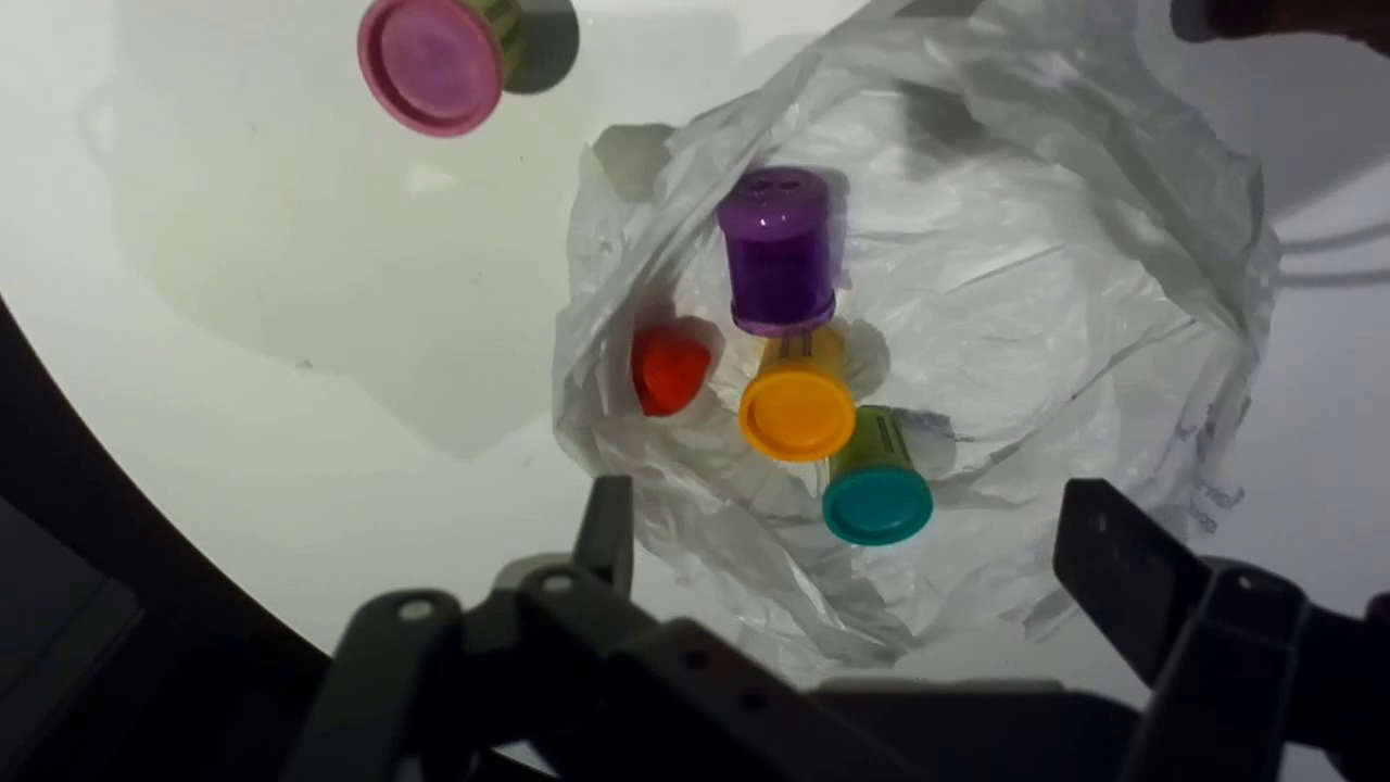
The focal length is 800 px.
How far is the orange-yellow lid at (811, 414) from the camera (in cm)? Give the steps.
Actual span: about 5.0 cm
Opposite edges: (740, 414), (855, 414)
Apparent span = 855 - 740 = 115 px
Distance = focal length * actual span / apparent span = 800 * 5.0 / 115 = 34.8 cm
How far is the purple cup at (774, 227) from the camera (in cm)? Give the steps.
Actual span: about 6.7 cm
Opposite edges: (771, 168), (780, 334)
Apparent span = sqrt((780 - 771)^2 + (334 - 168)^2) = 166 px
Distance = focal length * actual span / apparent span = 800 * 6.7 / 166 = 32.3 cm
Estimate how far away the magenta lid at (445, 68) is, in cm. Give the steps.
Actual span: about 5.0 cm
Opposite edges: (361, 68), (503, 68)
Apparent span = 503 - 361 = 142 px
Distance = focal length * actual span / apparent span = 800 * 5.0 / 142 = 28.2 cm
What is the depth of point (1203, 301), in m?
0.298
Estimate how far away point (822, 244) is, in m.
0.321
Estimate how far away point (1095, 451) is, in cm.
36.5
